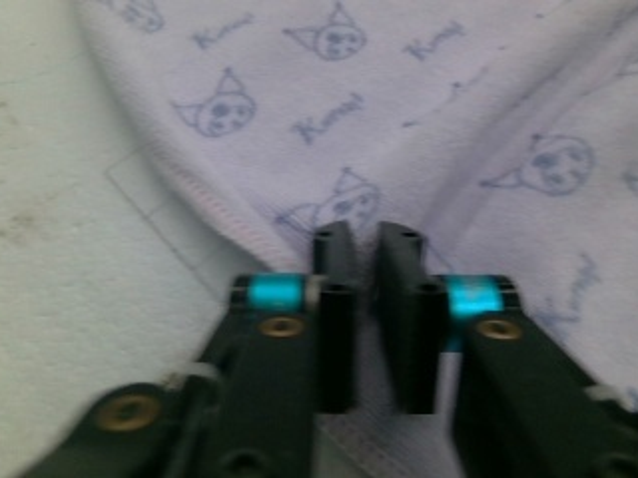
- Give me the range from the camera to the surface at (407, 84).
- Around 0.150 m.
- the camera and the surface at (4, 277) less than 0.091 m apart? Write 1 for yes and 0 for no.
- 0
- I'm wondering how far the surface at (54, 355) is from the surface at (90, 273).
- I get 0.023 m.
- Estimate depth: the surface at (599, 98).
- That's 0.141 m.
